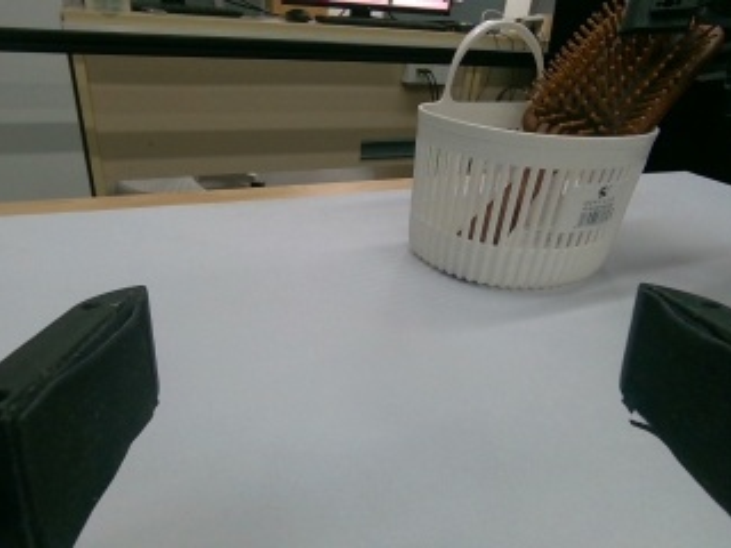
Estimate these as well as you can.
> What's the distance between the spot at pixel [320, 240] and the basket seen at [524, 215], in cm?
roughly 14.8cm
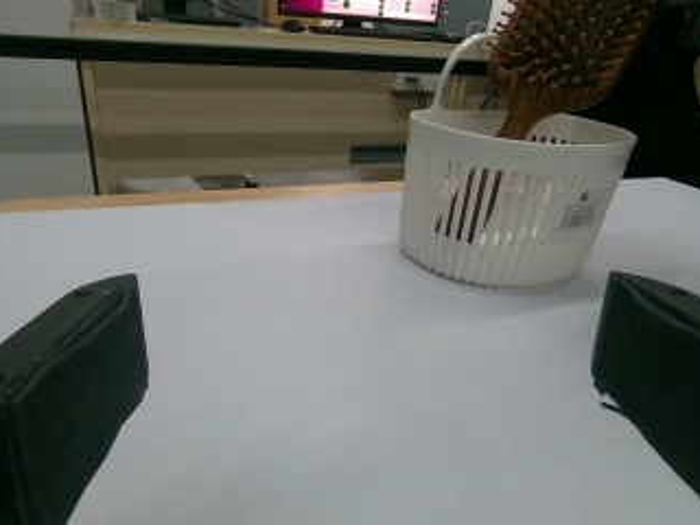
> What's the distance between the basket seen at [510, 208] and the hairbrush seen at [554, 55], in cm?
roughly 10.2cm
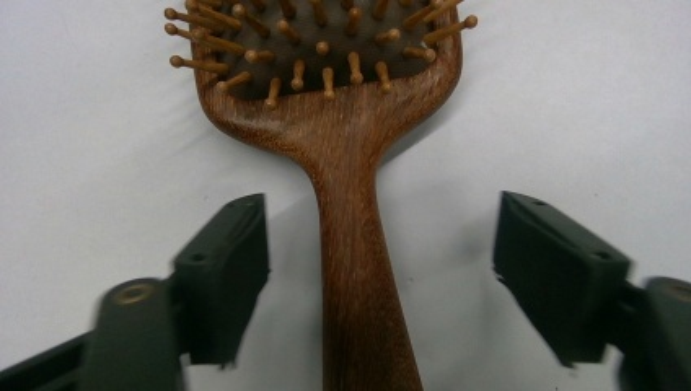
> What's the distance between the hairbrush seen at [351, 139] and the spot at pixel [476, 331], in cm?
roughly 7.0cm
